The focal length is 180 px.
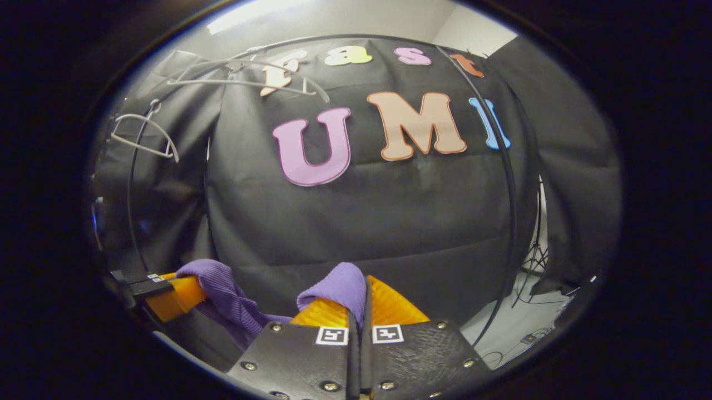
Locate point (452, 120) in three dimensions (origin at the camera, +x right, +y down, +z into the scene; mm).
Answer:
(368, -368, 546)

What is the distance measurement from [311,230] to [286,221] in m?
0.10

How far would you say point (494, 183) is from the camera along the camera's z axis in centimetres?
54.8

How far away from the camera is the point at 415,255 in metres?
0.57

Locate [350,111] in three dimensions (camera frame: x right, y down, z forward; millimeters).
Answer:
(-25, -376, 562)

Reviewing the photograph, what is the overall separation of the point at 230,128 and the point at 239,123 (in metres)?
0.05

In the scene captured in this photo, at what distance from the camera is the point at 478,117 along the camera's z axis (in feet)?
1.78

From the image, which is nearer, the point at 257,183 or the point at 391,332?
the point at 391,332

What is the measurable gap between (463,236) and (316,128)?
69.9cm

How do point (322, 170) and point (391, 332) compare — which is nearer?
point (391, 332)

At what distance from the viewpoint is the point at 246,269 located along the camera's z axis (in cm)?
54.8

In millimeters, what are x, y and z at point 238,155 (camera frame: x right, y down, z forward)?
(-468, -218, 564)

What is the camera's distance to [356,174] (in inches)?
22.59

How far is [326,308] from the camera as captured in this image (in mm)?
89

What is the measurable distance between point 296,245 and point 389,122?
1.887 feet

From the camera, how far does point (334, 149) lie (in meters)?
0.57

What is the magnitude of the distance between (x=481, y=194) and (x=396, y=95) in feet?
1.73

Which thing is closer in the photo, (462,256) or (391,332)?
(391,332)

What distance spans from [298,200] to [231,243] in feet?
1.14

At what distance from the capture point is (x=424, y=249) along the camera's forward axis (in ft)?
1.86

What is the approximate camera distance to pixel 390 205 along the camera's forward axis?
57.1 centimetres
